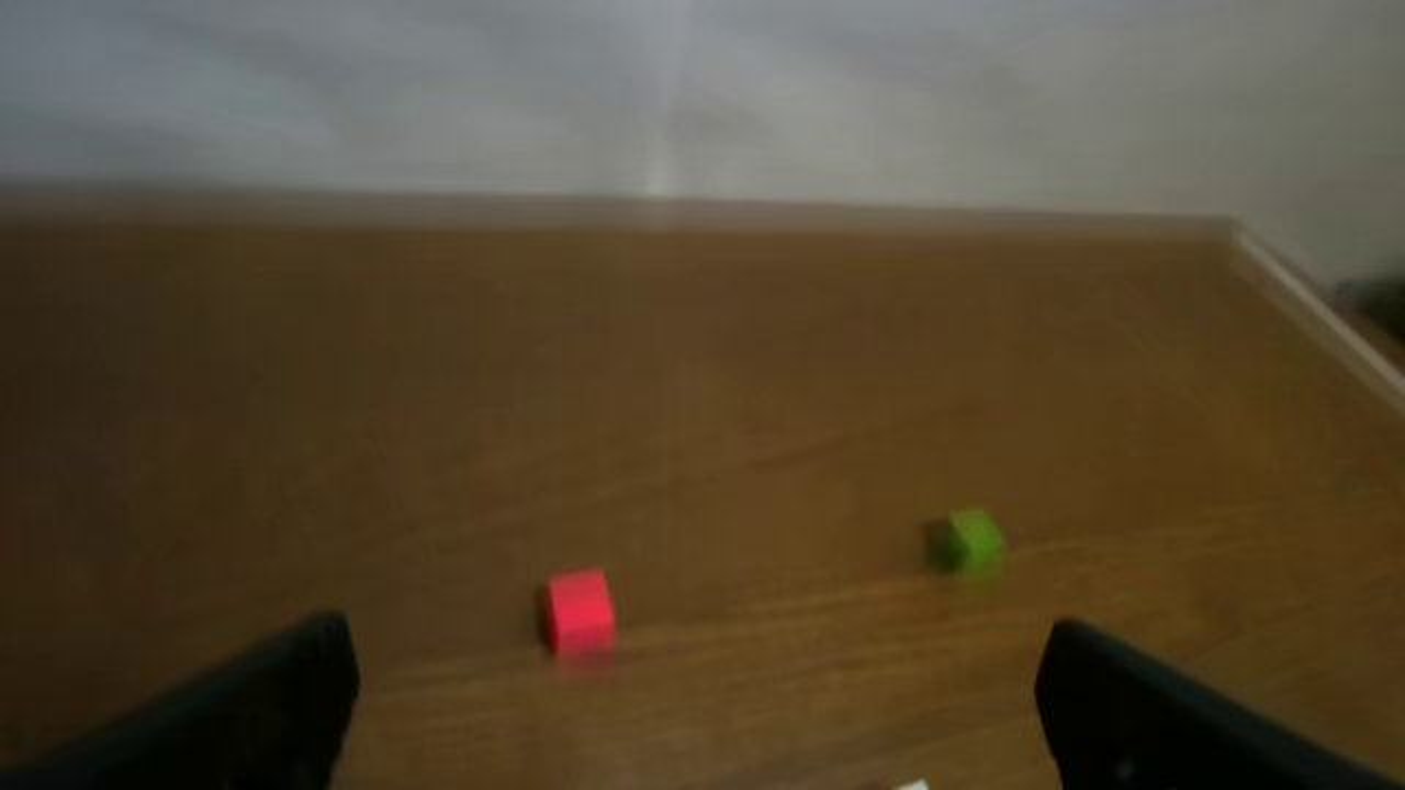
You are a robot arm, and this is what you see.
the small red plastic cube @ column 578, row 593 measured width:
2.9 centimetres
the small red plastic cube @ column 578, row 593 range from camera:
32.9 centimetres
the green cube @ column 969, row 540 width (real):
4.2 centimetres
